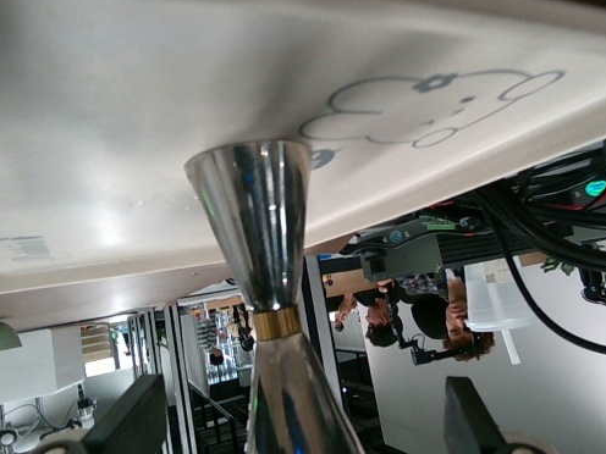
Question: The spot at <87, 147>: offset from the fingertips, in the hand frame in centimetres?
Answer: That's 5.1 cm left, 8.5 cm up and 4.1 cm back.

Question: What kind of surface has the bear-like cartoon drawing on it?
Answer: A smooth, whitish surface

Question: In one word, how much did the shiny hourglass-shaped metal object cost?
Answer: Unknown

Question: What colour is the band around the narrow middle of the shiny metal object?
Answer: Gold

